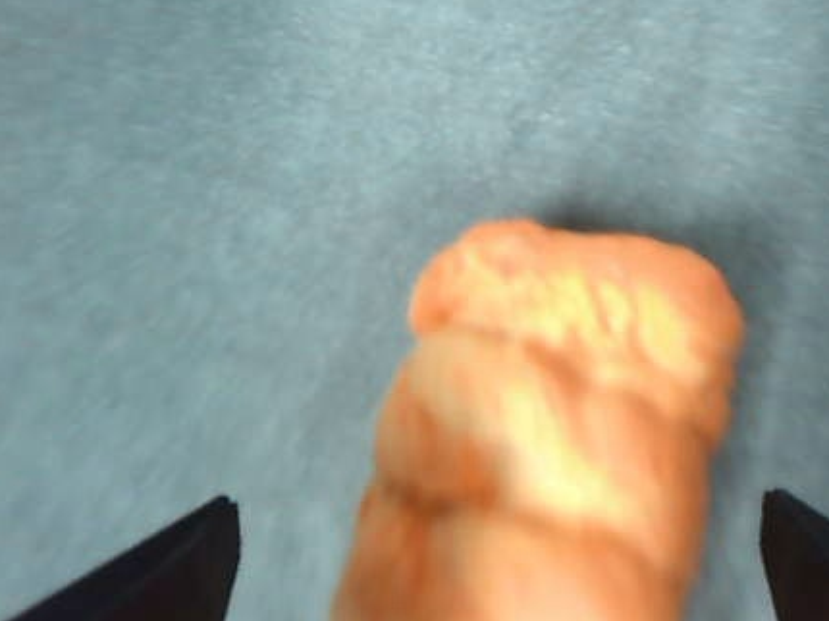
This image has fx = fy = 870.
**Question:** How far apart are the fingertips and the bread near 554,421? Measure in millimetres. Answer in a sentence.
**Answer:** Right now, the bread near 554,421 is 16 mm from the gripper tips.

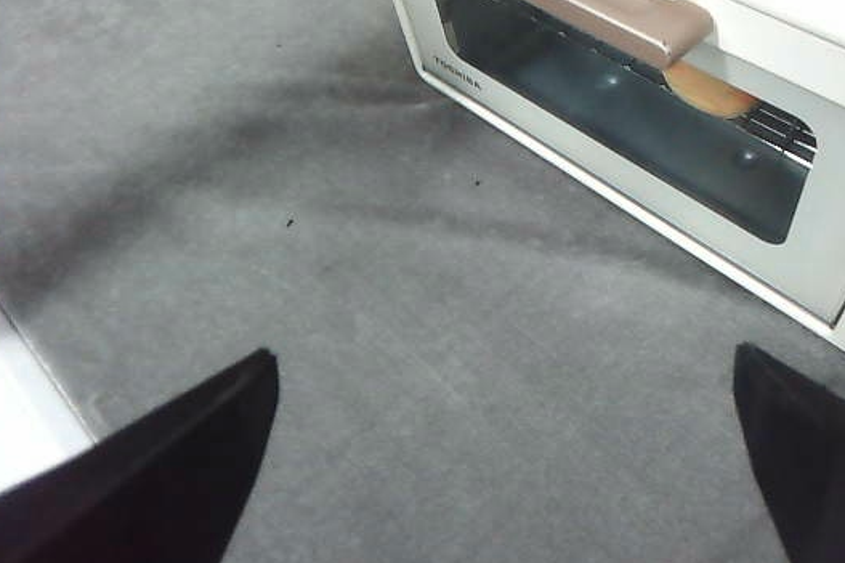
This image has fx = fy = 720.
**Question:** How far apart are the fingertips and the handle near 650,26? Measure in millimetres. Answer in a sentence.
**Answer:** Right now, the handle near 650,26 is 169 mm from the gripper tips.

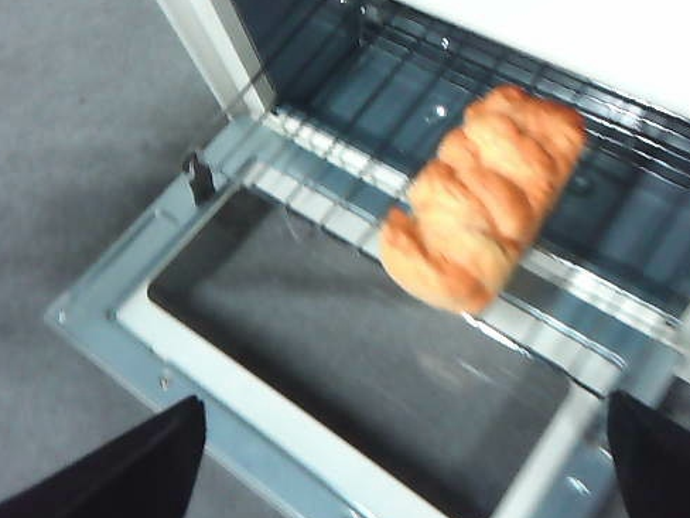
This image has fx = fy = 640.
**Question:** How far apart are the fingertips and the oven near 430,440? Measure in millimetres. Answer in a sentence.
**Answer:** Right now, the oven near 430,440 is 227 mm from the gripper tips.

